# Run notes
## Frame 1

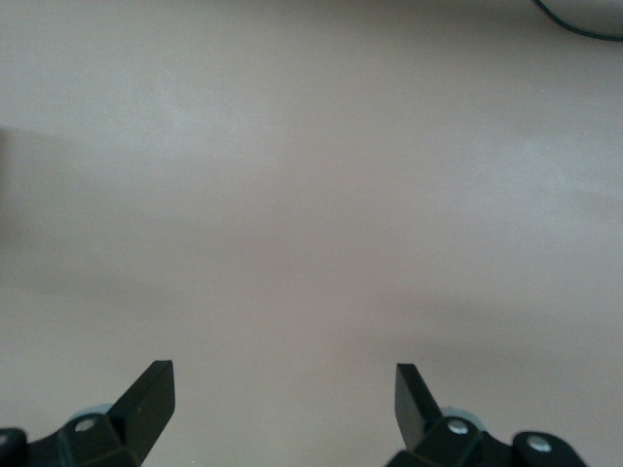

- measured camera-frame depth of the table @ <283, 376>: 609 millimeters.
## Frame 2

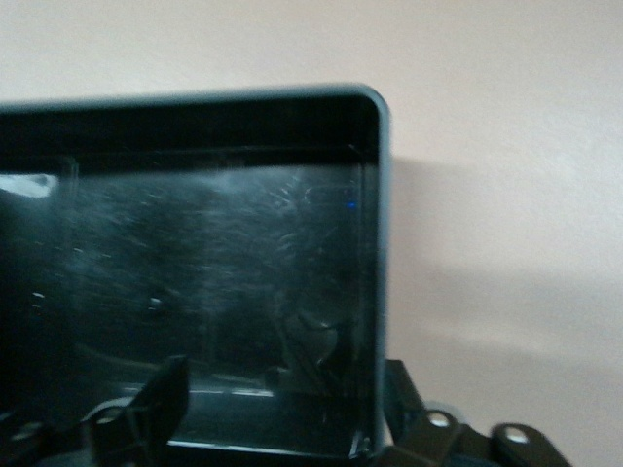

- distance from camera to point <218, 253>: 265 millimeters.
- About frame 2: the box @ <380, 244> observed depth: 202 millimeters.
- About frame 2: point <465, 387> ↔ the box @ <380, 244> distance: 127 millimeters.
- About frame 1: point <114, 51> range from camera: 563 millimeters.
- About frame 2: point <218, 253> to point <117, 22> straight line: 176 millimeters.
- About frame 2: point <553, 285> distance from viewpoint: 239 millimeters.
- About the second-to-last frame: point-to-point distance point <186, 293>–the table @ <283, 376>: 204 millimeters.
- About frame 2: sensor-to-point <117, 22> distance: 261 millimeters.
